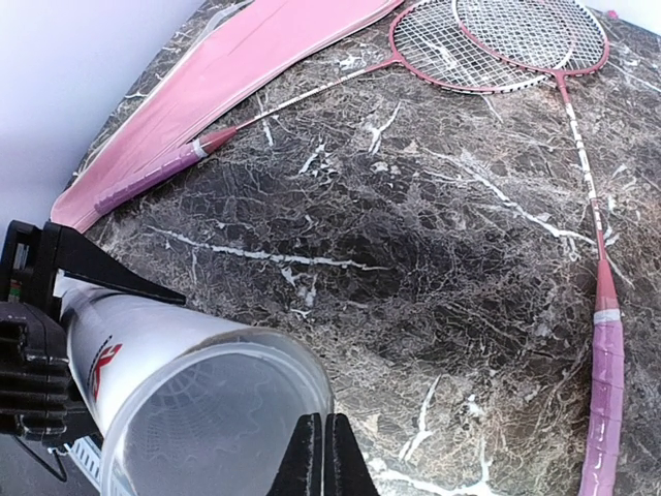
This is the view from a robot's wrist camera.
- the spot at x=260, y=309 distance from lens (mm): 309
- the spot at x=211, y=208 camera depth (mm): 365
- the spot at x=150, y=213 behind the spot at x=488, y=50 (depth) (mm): 69
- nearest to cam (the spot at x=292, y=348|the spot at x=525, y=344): spot at x=292, y=348
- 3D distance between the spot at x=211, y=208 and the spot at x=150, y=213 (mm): 93
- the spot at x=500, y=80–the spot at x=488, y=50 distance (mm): 45
